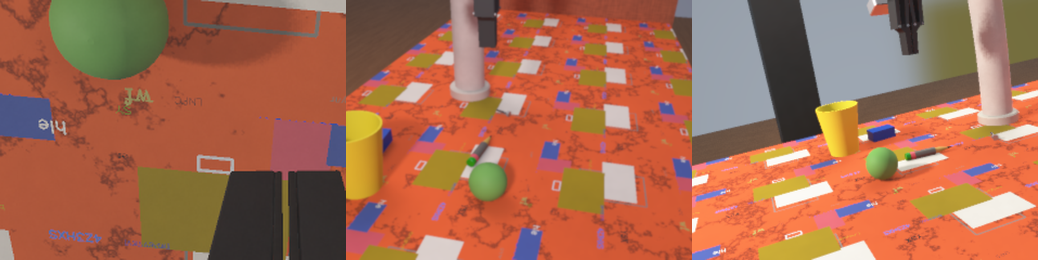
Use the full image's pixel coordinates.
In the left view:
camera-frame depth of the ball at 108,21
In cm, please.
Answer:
24.5 centimeters
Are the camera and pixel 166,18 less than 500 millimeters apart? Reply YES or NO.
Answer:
YES
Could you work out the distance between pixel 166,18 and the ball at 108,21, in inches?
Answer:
1.3 inches
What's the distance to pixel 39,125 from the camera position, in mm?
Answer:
348 millimeters
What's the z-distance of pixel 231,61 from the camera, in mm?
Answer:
299 millimeters
